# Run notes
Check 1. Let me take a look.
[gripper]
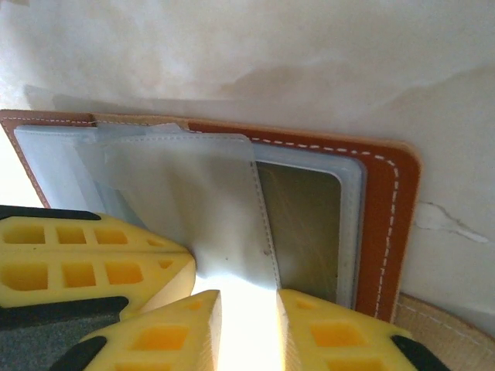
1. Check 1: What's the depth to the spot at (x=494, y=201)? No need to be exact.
6cm.
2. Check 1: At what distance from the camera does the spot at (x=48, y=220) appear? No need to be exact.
10cm.
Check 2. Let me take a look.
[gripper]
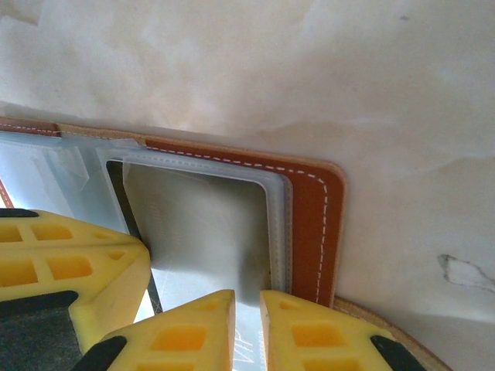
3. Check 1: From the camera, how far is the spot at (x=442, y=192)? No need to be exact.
6cm.
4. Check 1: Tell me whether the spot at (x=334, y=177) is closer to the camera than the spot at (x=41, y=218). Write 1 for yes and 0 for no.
1
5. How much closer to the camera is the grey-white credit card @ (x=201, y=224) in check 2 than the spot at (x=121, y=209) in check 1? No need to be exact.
3cm.
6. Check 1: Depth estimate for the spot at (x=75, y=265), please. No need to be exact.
8cm.
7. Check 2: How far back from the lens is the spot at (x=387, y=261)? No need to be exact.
7cm.
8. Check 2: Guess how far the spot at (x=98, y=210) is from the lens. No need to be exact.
12cm.
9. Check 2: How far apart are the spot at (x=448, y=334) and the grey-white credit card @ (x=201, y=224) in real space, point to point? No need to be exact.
7cm.
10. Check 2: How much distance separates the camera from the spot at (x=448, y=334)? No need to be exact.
7cm.
